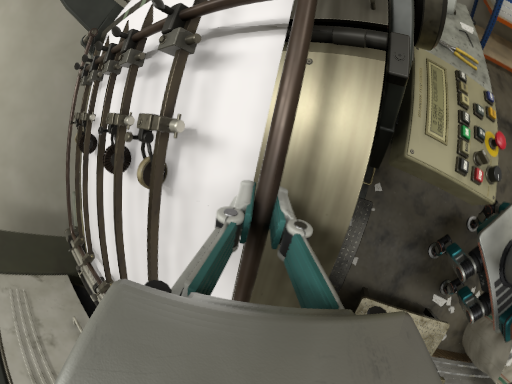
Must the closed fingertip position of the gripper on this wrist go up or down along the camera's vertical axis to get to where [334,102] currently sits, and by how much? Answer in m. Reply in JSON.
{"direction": "up", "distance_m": 0.093}

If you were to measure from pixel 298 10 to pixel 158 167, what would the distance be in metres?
0.223

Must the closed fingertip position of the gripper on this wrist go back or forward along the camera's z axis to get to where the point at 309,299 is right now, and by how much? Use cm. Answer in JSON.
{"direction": "back", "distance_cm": 8.1}

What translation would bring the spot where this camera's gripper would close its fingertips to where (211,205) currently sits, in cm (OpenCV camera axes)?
(-6.1, 0.6, 8.8)

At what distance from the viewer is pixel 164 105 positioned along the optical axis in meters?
0.217

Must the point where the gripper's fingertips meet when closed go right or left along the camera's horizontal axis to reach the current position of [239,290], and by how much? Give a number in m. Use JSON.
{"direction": "left", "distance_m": 0.019}

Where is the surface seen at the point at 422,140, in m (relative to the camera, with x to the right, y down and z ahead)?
(0.263, -0.081, 0.254)

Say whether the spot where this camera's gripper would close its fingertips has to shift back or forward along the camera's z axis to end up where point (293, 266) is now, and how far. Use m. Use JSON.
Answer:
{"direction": "back", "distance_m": 0.059}

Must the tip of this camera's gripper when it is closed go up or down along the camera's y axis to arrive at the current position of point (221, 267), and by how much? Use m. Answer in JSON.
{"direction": "down", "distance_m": 0.028}

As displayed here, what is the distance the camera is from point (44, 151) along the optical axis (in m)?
1.043

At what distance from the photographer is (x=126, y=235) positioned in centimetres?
40.1

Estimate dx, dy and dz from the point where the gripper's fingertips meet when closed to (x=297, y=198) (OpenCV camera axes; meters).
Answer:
(0.036, -0.004, 0.031)

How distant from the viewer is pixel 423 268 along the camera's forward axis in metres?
0.912

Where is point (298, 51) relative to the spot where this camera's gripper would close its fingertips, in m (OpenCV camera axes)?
(0.025, -0.110, -0.047)

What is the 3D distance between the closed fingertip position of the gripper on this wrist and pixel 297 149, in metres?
0.068

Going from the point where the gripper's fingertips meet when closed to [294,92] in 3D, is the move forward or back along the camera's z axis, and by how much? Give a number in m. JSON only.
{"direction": "back", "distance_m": 0.039}

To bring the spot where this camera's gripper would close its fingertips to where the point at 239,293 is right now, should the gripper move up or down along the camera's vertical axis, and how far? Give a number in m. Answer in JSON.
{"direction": "down", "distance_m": 0.079}

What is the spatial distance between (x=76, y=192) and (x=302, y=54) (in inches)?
27.97

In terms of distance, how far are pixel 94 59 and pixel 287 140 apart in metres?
0.560

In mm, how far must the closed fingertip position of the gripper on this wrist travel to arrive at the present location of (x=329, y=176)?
69
